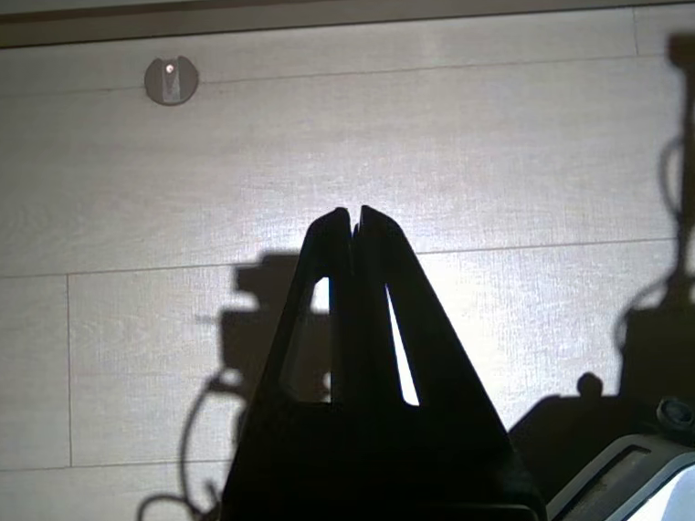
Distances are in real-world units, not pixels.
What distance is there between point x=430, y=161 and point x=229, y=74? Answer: Approximately 23.3 centimeters.
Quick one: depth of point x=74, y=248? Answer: Approximately 60.6 centimeters.
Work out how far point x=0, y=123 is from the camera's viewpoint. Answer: Approximately 61.3 centimeters.
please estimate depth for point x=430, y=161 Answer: Approximately 63.2 centimeters.
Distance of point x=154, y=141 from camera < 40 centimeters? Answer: No.
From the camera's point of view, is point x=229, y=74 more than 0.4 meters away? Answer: Yes.
